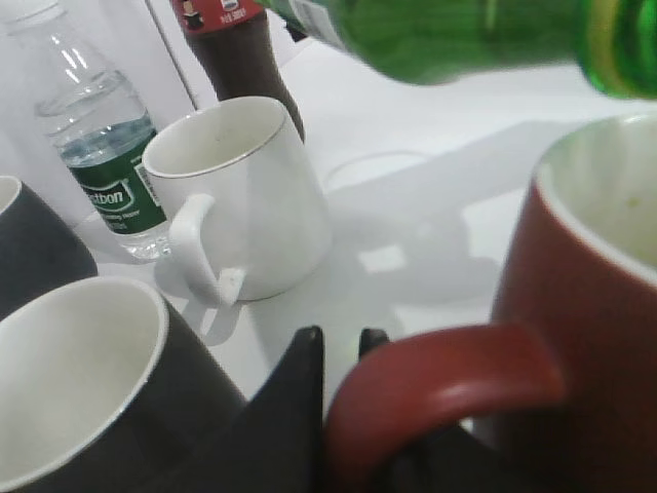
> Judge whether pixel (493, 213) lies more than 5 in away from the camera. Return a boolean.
true
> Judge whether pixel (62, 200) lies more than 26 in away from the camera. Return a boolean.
false
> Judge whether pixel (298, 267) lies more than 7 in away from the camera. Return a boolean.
true
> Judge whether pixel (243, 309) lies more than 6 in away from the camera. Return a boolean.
true
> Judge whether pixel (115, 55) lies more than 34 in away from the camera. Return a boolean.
false
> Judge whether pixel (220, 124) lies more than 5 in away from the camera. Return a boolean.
true
